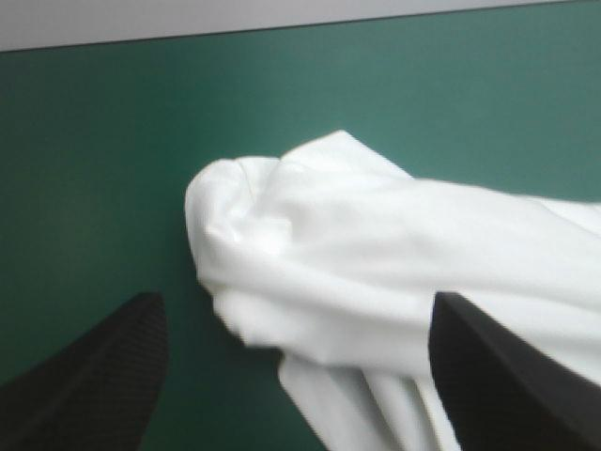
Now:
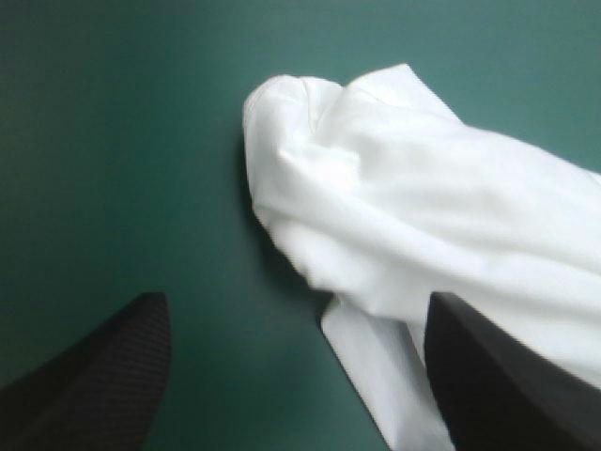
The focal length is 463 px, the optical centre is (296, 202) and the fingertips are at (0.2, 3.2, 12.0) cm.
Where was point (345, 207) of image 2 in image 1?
[272, 269]
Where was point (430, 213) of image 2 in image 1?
[360, 264]
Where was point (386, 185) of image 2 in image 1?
[315, 244]
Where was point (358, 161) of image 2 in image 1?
[289, 225]
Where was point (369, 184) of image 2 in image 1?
[299, 245]
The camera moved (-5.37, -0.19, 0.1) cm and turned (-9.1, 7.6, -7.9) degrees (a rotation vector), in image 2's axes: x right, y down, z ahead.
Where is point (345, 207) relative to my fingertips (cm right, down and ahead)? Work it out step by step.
In image 1: (272, 269)
Lens distortion: small
Without the rotation = (272, 269) rotated by (9.1, -7.6, 7.9) degrees = (206, 187)
Disparity in x = 206 - 345 = -139 px
Pixels from centre = 206 - 296 = -90 px
Depth = (focal length × move right - pixels from centre × move ahead) / disparity = (463 × (-5.37) - (-90) × 0.1) / (-139) = (-2486.31 - (-9)) / (-139) = -2477.31 / (-139) = 17.8 cm
Right of the camera = (x - centre x) × depth / focal length = (345 - 296) × 17.8 / 463 = 1.9 cm
Down from the camera = (y - centre y) × depth / focal length = (207 - 202) × 17.8 / 463 = 0.2 cm
From the fingertips = (right, down, depth) - fingertips = (1.9, 0.2, 17.8) - (0.2, 3.2, 12.0) = (1.7, -3.0, 5.8) cm
Between the fingers? no
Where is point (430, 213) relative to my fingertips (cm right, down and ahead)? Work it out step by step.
In image 1: (360, 264)
Lens distortion: small
Without the rotation = (360, 264) rotated by (9.1, -7.6, 7.9) degrees = (294, 194)
Disparity in x = 294 - 430 = -136 px
Pixels from centre = 294 - 296 = -2 px
Depth = (focal length × move right - pixels from centre × move ahead) / disparity = (463 × (-5.37) - (-2) × 0.1) / (-136) = (-2486.31 - (-0.2)) / (-136) = -2486.11 / (-136) = 18.3 cm
Right of the camera = (x - centre x) × depth / focal length = (430 - 296) × 18.3 / 463 = 5.3 cm
Down from the camera = (y - centre y) × depth / focal length = (213 - 202) × 18.3 / 463 = 0.4 cm
From the fingertips = (right, down, depth) - fingertips = (5.3, 0.4, 18.3) - (0.2, 3.2, 12.0) = (5.1, -2.8, 6.3) cm
Between the fingers? no
